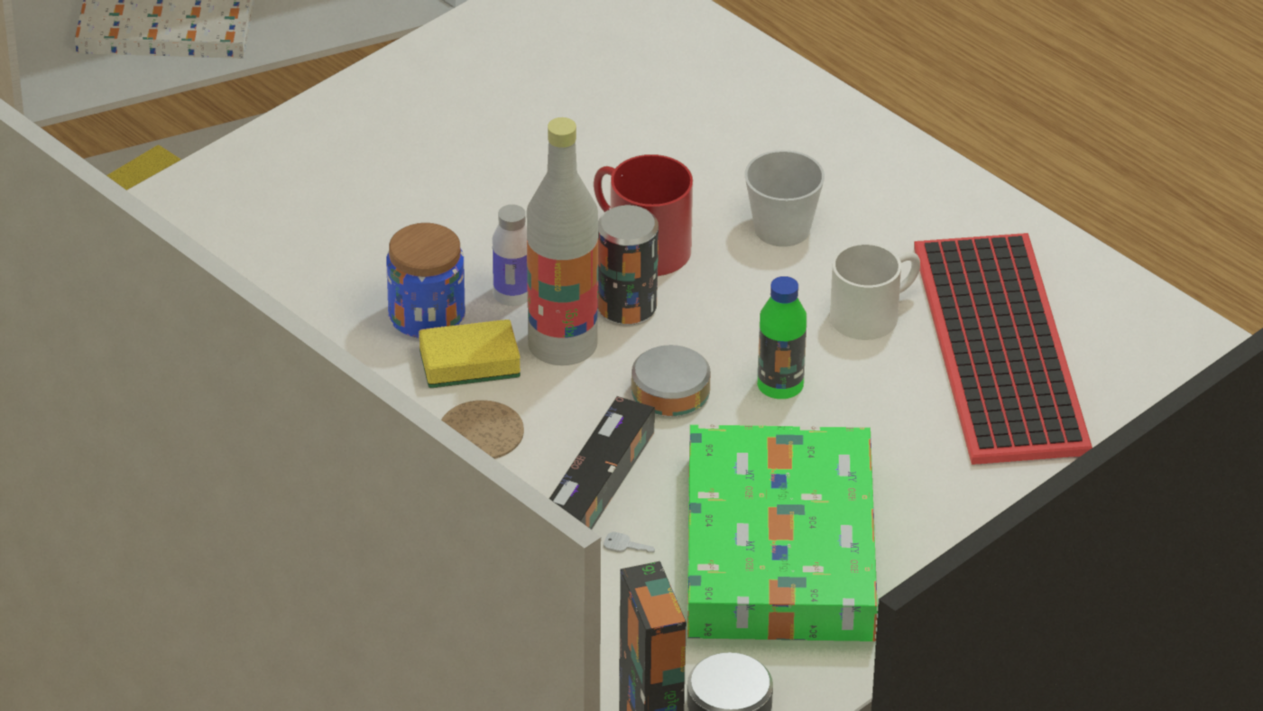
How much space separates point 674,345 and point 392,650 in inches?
26.16

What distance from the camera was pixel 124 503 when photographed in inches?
169.15

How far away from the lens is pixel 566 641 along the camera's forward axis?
147.94 inches

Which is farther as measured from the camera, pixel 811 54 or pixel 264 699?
pixel 811 54

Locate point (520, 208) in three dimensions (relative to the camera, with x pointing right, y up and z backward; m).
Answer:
(-0.121, 0.160, -4.587)

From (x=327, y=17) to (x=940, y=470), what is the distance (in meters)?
1.503

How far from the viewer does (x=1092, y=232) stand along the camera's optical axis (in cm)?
581.4

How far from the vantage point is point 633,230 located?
14.929 ft

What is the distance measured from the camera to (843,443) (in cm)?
440.3

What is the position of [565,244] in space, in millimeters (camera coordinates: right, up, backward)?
(-70, 118, -4455)

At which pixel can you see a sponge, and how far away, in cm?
[469,354], 453.6 cm

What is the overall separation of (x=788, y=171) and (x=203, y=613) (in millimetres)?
895

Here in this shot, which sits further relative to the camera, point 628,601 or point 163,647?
point 163,647

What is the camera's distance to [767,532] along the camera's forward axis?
14.112ft

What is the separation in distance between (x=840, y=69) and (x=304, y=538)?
2218 mm

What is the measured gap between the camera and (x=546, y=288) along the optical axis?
450.0cm

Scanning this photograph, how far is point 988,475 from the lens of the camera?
14.577ft

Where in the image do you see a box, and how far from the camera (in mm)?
(605, 460), 4399 mm

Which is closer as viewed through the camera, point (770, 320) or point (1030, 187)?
point (770, 320)
